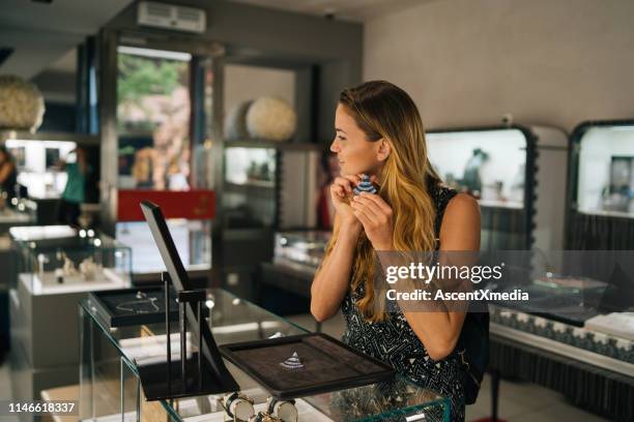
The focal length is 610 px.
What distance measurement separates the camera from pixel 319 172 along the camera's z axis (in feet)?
19.8

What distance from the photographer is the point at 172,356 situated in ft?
5.03

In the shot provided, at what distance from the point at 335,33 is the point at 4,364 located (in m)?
3.97

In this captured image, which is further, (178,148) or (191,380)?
(178,148)

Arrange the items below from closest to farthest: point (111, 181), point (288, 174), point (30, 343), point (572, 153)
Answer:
point (30, 343), point (572, 153), point (111, 181), point (288, 174)

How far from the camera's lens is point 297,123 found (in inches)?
247

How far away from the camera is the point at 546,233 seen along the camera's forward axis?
13.4 feet

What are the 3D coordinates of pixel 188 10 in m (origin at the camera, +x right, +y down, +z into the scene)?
(-1.04, -1.61, 4.86)

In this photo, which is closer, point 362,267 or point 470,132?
point 362,267

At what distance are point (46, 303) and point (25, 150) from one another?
2115mm

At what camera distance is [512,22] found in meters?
4.45

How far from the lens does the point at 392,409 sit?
1.21 meters

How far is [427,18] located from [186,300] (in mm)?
4480

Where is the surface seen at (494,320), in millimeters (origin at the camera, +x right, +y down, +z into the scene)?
(914, 562, 3115)

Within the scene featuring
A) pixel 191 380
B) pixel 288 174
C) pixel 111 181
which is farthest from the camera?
pixel 288 174

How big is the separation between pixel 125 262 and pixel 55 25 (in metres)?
2.43

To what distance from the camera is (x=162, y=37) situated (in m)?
4.95

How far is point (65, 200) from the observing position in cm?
491

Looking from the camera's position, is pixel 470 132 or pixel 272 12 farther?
pixel 272 12

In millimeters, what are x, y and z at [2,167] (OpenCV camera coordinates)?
(-2427, -340, 4672)

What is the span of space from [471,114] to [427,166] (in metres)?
3.51

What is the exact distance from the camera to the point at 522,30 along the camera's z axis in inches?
173

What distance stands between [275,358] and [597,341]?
1748 mm
